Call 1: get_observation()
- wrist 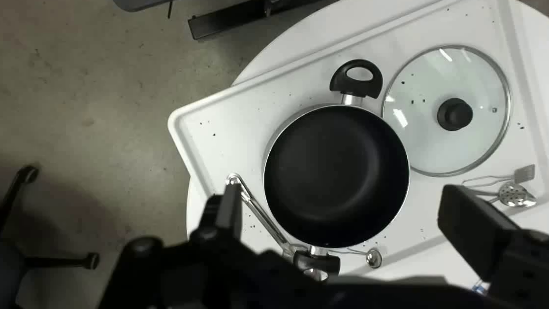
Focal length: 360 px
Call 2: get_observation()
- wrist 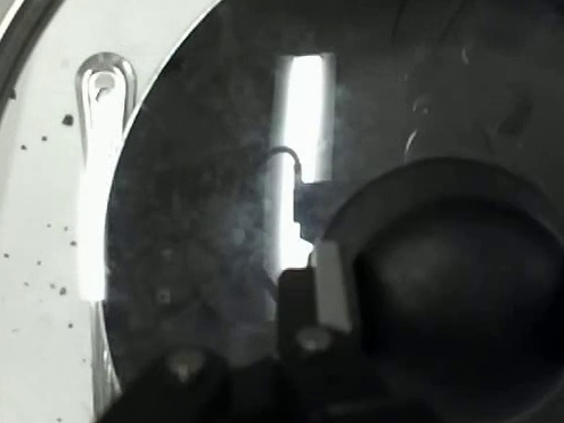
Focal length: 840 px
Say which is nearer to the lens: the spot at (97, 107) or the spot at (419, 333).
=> The spot at (419, 333).
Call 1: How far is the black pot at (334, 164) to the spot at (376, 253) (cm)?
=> I'd say 21.1 centimetres.
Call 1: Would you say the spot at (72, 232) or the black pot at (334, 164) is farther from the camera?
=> I'd go with the spot at (72, 232).
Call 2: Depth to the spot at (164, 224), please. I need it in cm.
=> The spot at (164, 224) sits about 21.4 centimetres away.
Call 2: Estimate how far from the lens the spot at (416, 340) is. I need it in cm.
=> I'd estimate 16.0 centimetres.
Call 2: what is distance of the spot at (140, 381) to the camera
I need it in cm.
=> About 11.5 centimetres from the camera.
